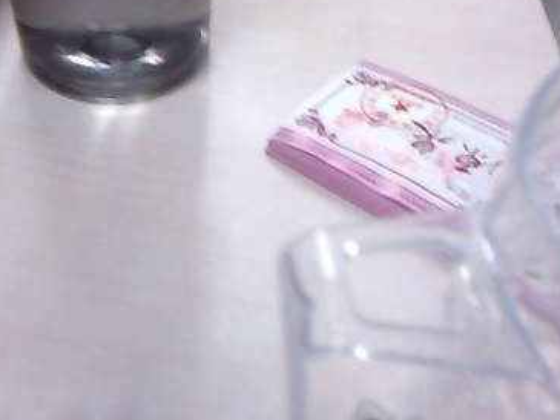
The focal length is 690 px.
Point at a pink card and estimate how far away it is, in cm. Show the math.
Location: (390, 135)
Edges: (305, 106), (488, 189)
Apparent size = √((488 - 305)² + (189 - 106)²) = 201 px
Physical size ≈ 6.3 cm
Distance = focal length · physical size / apparent size = 690 · 6.3 / 201 = 21.6 cm
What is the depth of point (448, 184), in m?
0.207
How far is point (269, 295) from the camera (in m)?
0.187
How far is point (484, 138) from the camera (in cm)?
22.7
